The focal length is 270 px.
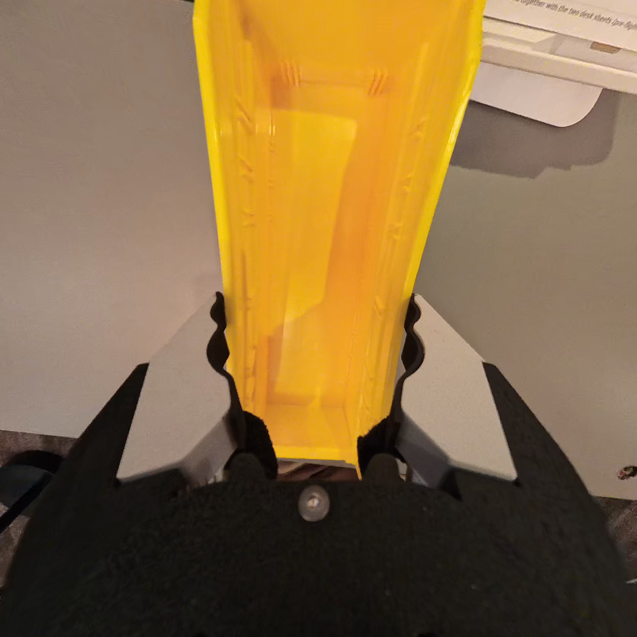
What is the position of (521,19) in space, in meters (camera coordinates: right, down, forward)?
(0.123, -0.182, 0.163)

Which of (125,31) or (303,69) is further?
(125,31)

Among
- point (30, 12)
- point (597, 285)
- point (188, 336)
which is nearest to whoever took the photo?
point (188, 336)

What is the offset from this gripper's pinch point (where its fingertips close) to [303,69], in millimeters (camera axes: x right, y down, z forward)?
(-9, -140, 14)

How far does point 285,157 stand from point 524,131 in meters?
0.292

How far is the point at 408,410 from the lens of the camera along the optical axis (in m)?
0.071

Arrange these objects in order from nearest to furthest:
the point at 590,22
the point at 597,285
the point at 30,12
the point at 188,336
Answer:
the point at 188,336, the point at 590,22, the point at 30,12, the point at 597,285

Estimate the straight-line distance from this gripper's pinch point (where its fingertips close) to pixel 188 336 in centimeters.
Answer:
7.5

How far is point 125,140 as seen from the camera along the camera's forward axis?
0.983ft

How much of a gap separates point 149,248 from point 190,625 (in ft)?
1.265

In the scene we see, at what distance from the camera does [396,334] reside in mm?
145

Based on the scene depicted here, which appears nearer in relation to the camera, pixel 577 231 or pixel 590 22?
pixel 590 22

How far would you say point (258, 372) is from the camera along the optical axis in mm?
211

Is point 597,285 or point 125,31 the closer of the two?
point 125,31

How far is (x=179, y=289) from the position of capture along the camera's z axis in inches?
14.18

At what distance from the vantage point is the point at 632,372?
0.406 m

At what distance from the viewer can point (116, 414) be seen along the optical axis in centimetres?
7.0

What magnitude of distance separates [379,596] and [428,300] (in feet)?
1.195

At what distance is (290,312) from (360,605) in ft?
0.671

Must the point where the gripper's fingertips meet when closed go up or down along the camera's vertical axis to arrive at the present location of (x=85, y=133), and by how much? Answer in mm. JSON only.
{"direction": "up", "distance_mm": 191}

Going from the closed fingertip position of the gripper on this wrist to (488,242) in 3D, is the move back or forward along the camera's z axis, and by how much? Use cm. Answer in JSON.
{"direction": "forward", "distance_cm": 18.8}

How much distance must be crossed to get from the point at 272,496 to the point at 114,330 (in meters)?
0.433

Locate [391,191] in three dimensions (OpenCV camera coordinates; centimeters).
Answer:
(4.4, -7.7, 16.3)

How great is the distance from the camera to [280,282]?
223 mm

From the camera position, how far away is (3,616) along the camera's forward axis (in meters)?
0.041

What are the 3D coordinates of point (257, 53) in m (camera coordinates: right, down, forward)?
(-0.033, -0.145, 0.146)

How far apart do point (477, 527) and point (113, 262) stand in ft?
1.423
